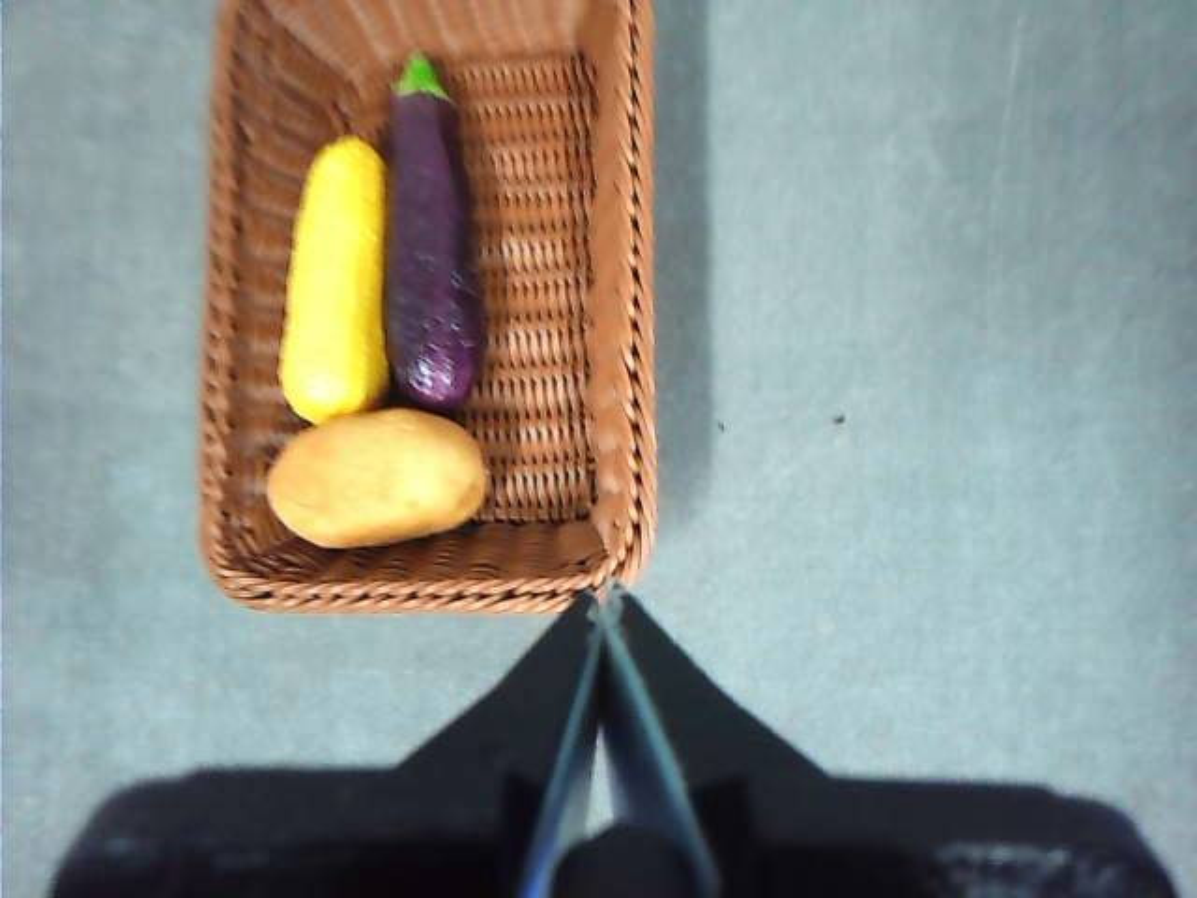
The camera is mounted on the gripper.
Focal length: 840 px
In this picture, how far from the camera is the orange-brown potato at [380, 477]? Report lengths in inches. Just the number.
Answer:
13.2
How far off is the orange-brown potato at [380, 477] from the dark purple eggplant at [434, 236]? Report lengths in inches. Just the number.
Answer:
4.4
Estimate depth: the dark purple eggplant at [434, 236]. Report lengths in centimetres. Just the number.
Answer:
36.8
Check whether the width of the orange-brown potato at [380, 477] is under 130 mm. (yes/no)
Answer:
Yes.
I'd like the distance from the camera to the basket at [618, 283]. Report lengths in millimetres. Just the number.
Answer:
341
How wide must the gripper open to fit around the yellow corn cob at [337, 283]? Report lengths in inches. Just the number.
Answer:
1.7
